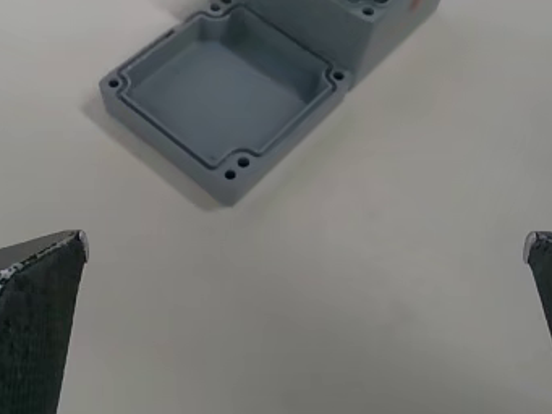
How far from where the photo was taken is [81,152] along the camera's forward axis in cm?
25.5

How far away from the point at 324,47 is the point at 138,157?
92 mm

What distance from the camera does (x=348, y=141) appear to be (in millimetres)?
273

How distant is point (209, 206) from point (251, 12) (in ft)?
0.317

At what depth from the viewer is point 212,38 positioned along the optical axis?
287mm

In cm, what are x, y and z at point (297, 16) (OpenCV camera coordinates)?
(0.9, -8.1, 27.3)

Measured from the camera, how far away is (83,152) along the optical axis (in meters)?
0.255

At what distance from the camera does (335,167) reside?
265mm

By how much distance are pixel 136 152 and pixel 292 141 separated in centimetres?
6.3

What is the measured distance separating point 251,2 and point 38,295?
0.231 m

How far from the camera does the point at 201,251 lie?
238 millimetres

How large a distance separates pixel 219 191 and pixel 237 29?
87mm

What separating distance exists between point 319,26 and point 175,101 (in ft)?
0.222

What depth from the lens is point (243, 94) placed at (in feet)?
0.899

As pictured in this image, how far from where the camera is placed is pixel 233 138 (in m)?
0.262

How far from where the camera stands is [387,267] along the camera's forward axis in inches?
9.50

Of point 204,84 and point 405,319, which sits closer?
point 405,319

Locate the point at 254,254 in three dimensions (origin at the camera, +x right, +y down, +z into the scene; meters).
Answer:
(-0.008, 0.018, 0.240)

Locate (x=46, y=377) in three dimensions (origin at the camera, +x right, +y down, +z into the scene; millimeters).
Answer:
(-30, 22, 82)
